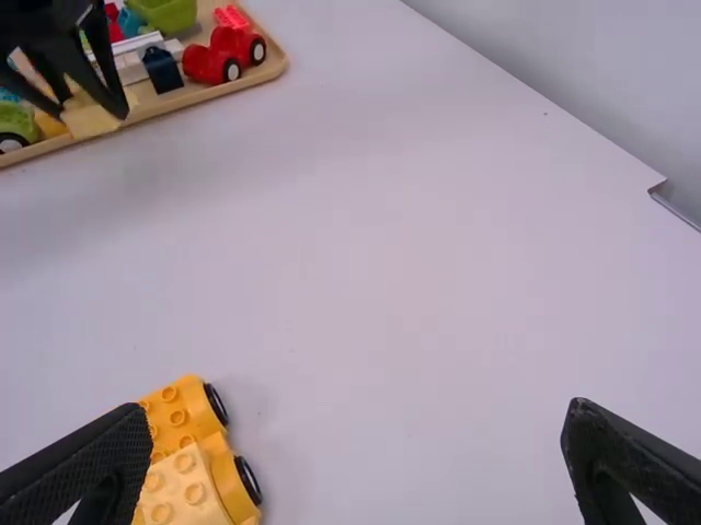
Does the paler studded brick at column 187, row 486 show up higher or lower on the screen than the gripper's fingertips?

Lower

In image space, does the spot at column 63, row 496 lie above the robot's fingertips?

No

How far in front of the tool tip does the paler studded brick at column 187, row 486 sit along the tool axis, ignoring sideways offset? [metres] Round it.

0.06 m

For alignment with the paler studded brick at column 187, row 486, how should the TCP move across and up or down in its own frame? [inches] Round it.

Left: 3 in, down: 4 in

